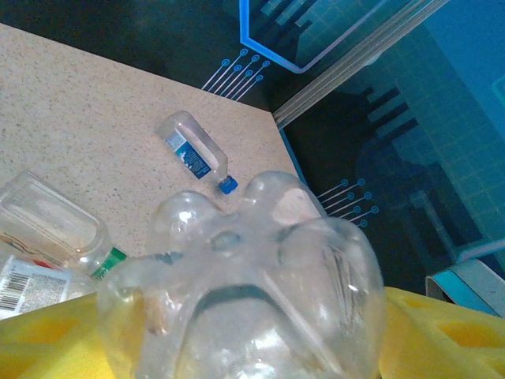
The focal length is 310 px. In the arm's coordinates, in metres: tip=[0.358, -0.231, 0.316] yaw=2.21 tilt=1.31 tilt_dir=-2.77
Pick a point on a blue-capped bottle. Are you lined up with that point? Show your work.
Blue-capped bottle: at (181, 132)
Spot straight below the gripper: below the picture
Error right in the picture ≈ 0.064 m
Error up in the picture ≈ 0.360 m
Picture right, in the arm's axes = (cos(yaw), sin(yaw)) = (cos(2.21), sin(2.21)) = (-0.597, 0.803)
Picture up, in the arm's axes = (-sin(yaw), cos(yaw)) = (-0.803, -0.597)
Move = error right × picture right + error up × picture up = 0.064 × (-0.597, 0.803) + 0.360 × (-0.803, -0.597) = (-0.327, -0.164) m
Target = tip + move = (0.358, -0.231) + (-0.327, -0.164) = (0.031, -0.395) m
Distance to move = √((-0.327)² + (-0.164)²) = 0.366 m
Lined up (within 0.02 m)? 0.366 ≥ 0.02, so no
